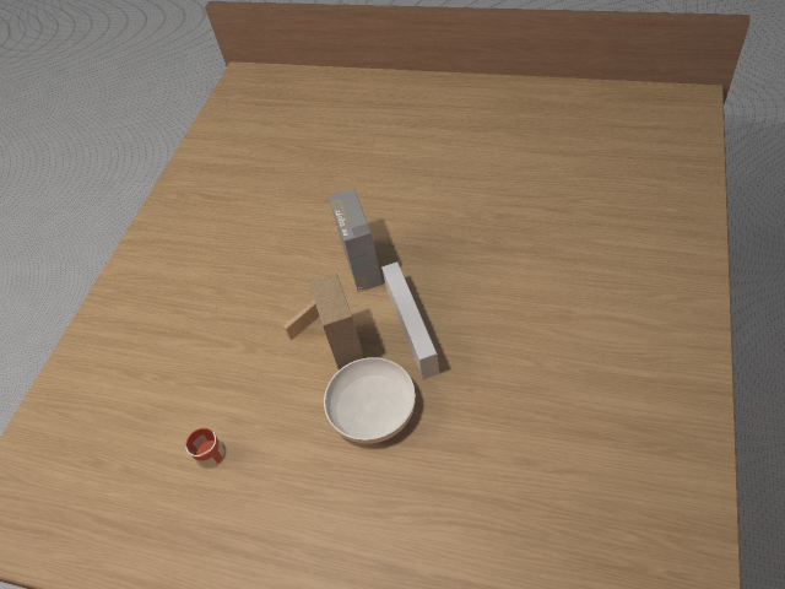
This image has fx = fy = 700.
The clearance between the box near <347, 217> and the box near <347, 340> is 5.2 cm.
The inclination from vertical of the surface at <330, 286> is 90 degrees.
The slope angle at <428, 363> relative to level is 89 degrees.
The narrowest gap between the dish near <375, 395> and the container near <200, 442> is 12.8 cm.
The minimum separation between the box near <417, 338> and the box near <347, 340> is 5.9 cm.
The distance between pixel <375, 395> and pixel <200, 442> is 21.5 cm.
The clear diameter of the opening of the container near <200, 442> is 3.3 cm.
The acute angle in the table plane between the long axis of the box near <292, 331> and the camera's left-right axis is 45 degrees.
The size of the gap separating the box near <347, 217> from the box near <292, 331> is 5.8 cm.
